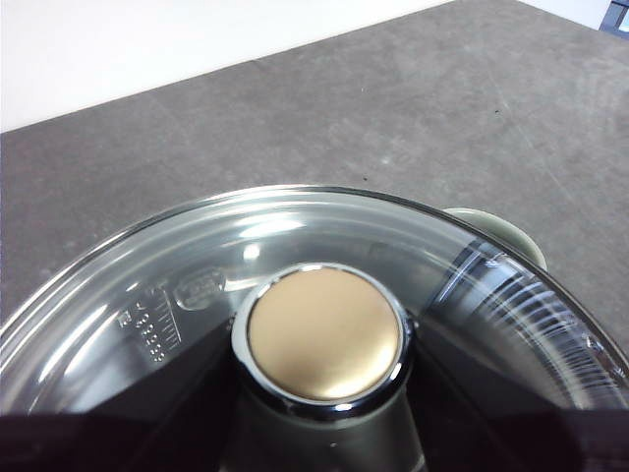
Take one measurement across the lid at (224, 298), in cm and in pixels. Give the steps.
Actual span ≈ 19.3 cm
Edge pixels: (29, 300), (569, 296)
Span in the image = √((569 − 29)² + (300 − 296)²) = 540 px
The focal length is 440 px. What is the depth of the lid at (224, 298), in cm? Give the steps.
Distance = focal length × actual span ÷ span in the image = 440 × 19.3 ÷ 540 = 15.7 cm
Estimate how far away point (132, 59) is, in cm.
54.4
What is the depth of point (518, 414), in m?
0.07
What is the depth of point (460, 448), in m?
0.09
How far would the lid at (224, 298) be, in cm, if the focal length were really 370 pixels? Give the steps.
Distance = focal length × actual span ÷ span in the image = 370 × 19.3 ÷ 540 = 13.2 cm
